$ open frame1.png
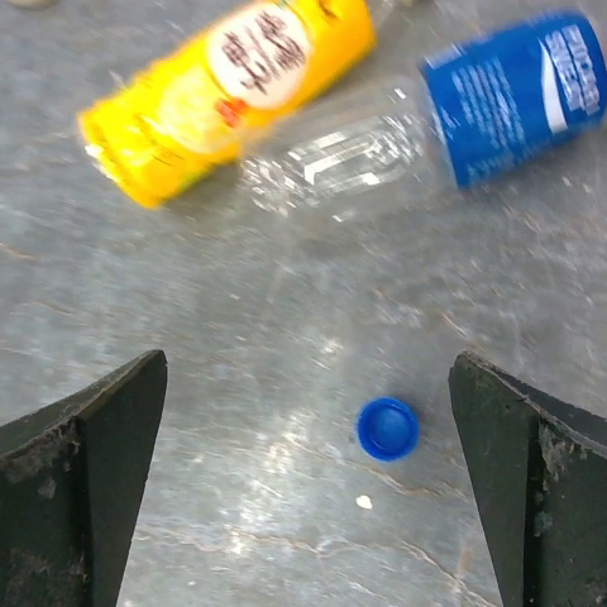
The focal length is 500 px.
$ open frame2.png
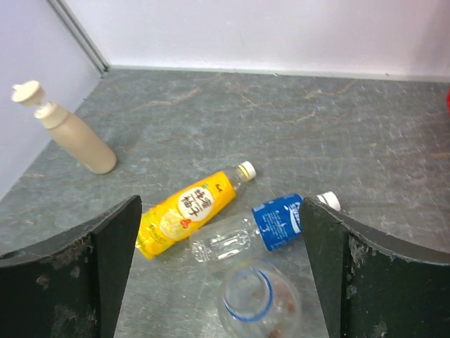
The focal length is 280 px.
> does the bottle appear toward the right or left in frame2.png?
left
